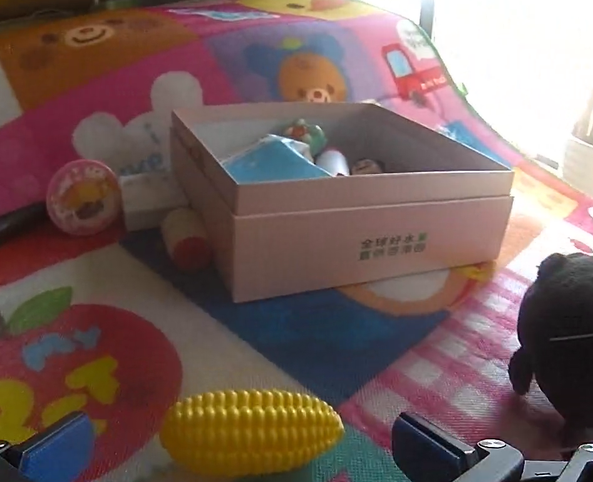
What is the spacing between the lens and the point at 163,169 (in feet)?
1.333

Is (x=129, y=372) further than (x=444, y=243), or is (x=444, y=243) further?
(x=444, y=243)

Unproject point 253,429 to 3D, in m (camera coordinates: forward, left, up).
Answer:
(0.143, 0.013, -0.061)

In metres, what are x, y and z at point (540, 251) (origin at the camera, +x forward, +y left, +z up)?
(0.341, -0.197, -0.003)

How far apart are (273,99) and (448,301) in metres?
0.289

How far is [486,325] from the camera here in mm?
247

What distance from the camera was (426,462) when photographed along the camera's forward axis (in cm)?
10.7

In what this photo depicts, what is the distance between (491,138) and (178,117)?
436mm

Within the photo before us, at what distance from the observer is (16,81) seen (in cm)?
36.8

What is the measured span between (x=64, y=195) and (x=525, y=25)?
7.816ft

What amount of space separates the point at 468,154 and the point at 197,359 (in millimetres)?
244

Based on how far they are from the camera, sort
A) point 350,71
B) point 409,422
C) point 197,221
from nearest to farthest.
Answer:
point 409,422 < point 197,221 < point 350,71

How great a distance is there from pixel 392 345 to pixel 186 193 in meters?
0.186

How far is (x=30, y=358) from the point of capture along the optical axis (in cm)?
19.6

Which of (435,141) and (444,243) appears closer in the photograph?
(444,243)

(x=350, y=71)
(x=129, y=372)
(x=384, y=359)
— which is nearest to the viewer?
(x=129, y=372)

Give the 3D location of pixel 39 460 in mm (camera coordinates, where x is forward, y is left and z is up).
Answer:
(86, 58, -49)

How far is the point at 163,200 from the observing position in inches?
12.99

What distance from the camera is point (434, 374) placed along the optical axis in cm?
21.1

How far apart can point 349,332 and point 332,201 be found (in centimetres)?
6.7

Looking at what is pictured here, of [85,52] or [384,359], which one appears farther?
[85,52]

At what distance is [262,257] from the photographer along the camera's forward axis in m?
0.240

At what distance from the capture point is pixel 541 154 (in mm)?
2093
